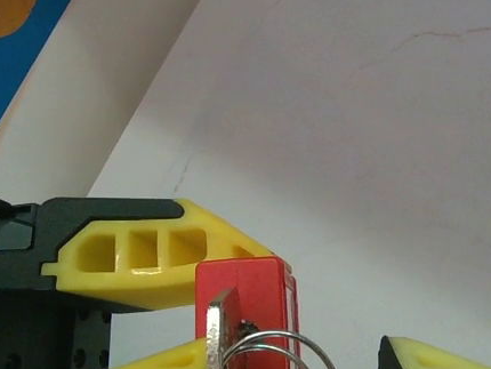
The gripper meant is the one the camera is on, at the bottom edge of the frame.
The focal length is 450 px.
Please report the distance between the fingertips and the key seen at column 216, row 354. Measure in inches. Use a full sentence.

The distance separating the key seen at column 216, row 354 from the fingertips is 1 inch.

